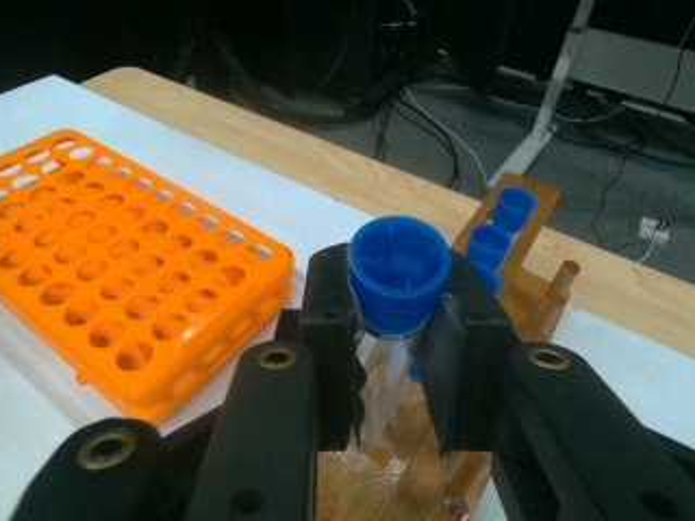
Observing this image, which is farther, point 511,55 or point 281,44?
point 511,55

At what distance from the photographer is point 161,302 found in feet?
0.84

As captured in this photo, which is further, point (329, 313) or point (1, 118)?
point (1, 118)

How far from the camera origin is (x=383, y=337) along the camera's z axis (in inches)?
3.07

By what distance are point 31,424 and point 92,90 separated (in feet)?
1.46

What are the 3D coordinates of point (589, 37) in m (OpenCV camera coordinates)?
(0.706, -0.650, 1.381)

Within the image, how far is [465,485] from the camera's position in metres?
0.17

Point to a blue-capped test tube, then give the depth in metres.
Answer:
(400, 272), 0.078 metres

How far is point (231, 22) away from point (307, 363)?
1625 millimetres

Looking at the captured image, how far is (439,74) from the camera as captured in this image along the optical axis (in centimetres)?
202.6

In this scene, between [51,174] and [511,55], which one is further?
[511,55]

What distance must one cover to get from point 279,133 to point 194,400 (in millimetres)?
325

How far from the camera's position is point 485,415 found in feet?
0.23

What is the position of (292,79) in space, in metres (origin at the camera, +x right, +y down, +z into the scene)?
(-0.183, -0.597, 1.546)

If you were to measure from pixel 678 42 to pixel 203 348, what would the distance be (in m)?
1.82

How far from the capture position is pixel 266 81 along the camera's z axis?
1.57 m

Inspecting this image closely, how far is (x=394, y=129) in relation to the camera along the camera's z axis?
1.71m

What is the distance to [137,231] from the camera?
294mm
